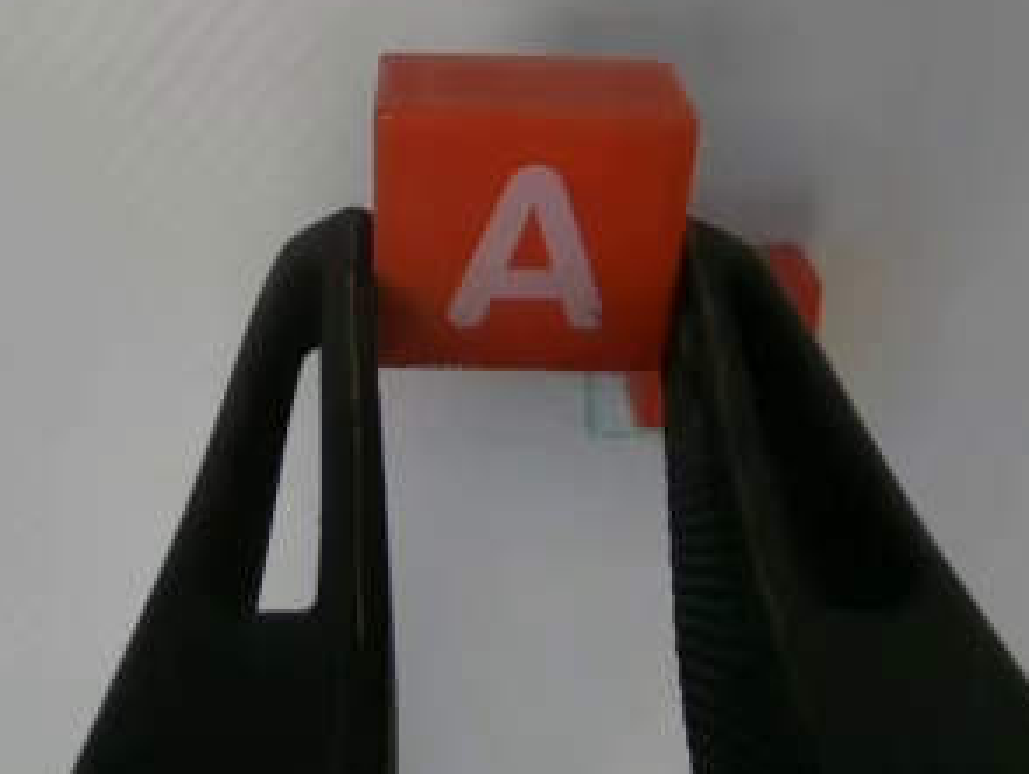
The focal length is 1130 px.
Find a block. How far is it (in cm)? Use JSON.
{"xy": [530, 145], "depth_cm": 11.4}
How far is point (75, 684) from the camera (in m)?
0.252
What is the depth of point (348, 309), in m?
0.111
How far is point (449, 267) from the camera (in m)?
0.119
